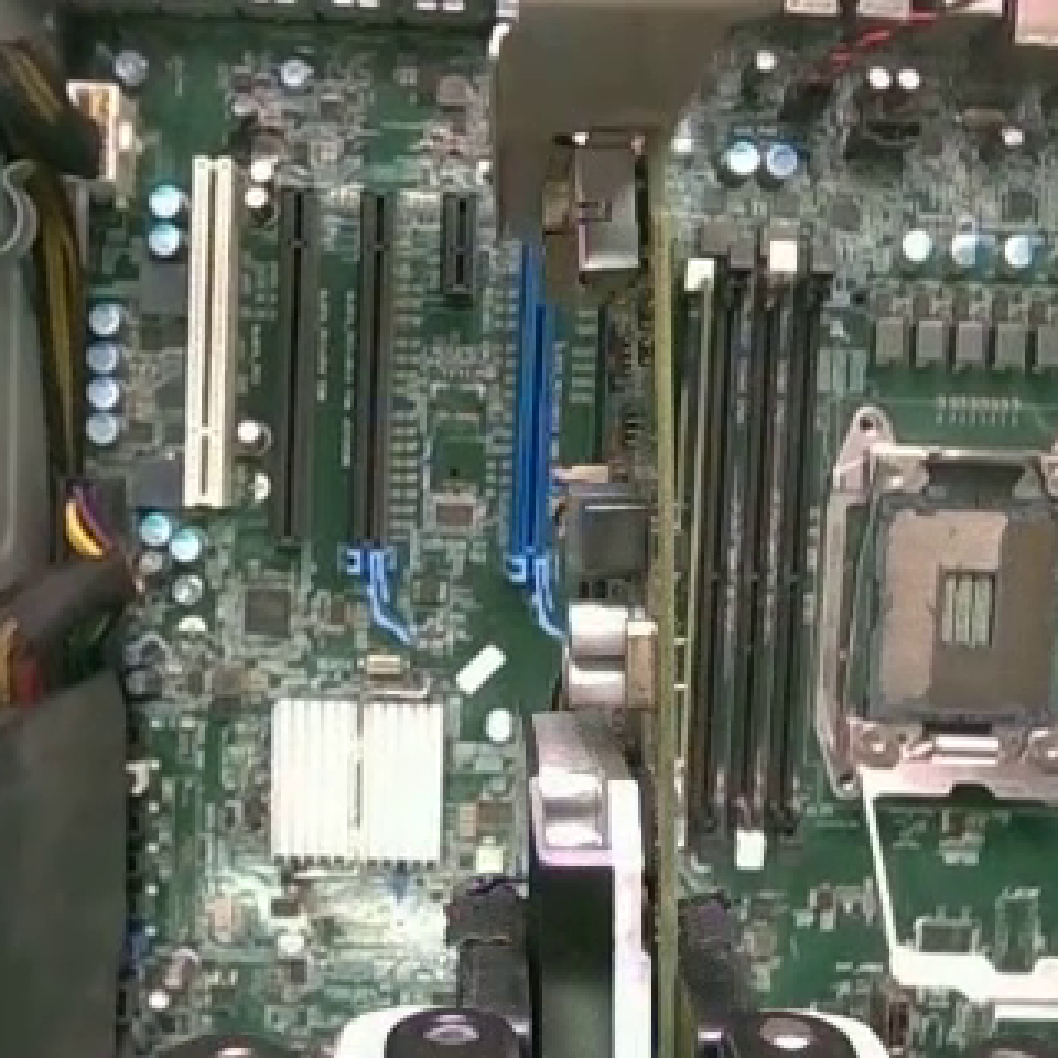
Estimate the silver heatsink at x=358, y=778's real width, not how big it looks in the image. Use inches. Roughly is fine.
About 2 in, judging by the image.
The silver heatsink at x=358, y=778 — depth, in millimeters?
The depth is 338 mm.
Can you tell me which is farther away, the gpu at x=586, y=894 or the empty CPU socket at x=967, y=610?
The empty CPU socket is further away.
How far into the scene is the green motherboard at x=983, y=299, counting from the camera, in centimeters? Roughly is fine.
34 cm, roughly.
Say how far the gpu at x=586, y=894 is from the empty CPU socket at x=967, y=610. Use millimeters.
The distance is about 238 mm.
